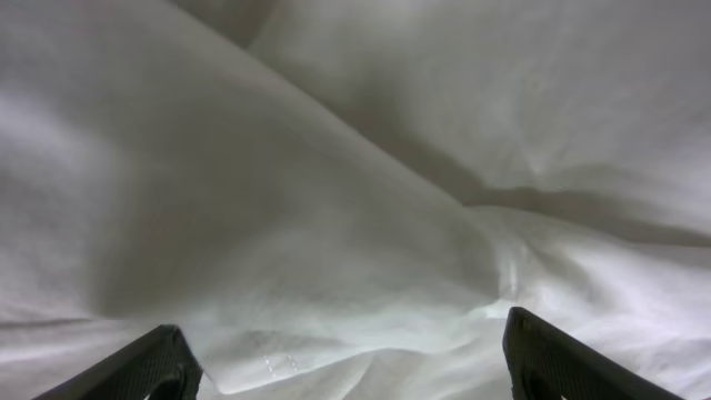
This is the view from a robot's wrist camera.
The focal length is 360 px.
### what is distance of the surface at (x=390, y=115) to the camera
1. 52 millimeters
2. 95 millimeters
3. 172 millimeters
2

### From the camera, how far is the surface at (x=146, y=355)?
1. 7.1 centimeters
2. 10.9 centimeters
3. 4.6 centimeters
1

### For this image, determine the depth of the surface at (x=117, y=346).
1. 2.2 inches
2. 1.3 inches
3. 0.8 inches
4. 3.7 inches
4

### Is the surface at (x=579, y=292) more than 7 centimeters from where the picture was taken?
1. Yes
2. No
1

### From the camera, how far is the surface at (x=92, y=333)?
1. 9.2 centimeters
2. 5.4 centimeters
1

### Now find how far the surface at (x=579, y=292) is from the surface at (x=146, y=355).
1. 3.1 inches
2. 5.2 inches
2

